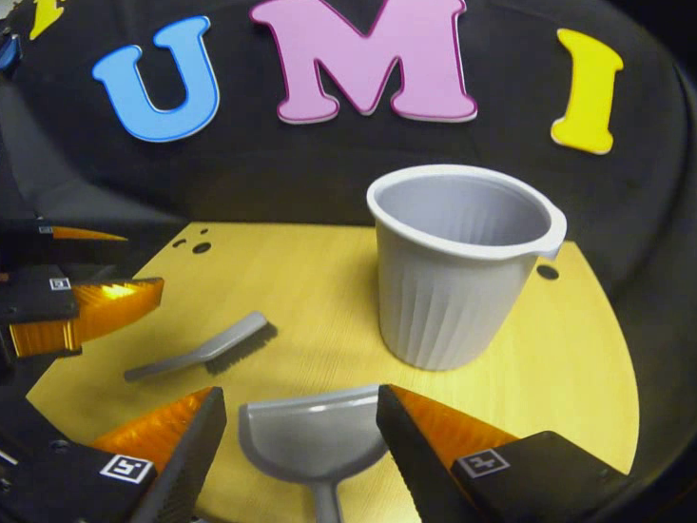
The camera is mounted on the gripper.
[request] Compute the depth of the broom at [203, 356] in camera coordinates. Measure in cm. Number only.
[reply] 37.7
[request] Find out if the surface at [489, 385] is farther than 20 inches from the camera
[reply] No.
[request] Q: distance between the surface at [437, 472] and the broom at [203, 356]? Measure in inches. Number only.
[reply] 15.4
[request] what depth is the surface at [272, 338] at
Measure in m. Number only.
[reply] 0.456
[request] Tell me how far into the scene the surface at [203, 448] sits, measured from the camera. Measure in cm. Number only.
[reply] 8.7
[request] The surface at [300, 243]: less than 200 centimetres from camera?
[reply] Yes.
